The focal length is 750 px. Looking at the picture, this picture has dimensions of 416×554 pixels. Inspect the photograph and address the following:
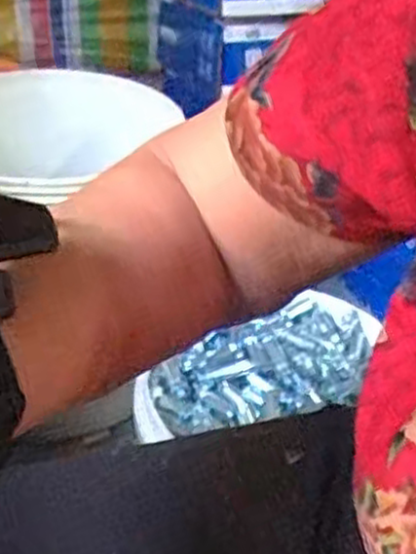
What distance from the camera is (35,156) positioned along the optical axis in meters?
0.967

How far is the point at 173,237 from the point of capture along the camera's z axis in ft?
0.950

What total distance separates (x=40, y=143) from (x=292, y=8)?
404 mm

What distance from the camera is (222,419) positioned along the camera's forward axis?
0.674 metres

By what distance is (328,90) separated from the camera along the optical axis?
25.8 centimetres

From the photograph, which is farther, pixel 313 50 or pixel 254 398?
pixel 254 398

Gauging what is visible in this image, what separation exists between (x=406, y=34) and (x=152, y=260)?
0.120 meters

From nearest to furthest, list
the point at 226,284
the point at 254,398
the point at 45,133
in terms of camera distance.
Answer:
the point at 226,284, the point at 254,398, the point at 45,133

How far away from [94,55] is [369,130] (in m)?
1.182

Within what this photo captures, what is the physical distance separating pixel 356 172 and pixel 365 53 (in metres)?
0.041

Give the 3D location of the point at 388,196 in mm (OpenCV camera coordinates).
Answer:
(64, -29, 264)

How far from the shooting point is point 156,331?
0.951 ft

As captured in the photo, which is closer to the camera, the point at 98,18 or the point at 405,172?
the point at 405,172

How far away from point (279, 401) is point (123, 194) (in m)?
0.423

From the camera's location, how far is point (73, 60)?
134.7cm

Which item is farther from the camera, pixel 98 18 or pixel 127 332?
pixel 98 18

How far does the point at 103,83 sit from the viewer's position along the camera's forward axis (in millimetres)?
983

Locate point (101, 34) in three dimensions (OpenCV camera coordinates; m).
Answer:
(-0.188, -0.430, 1.322)

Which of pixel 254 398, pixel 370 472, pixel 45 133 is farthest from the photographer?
pixel 45 133

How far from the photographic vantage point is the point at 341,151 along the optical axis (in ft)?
0.850

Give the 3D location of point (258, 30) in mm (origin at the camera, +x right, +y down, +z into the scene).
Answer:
(72, -351, 1054)

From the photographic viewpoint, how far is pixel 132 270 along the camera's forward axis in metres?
0.274

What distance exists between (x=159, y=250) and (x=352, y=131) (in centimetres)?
8.4
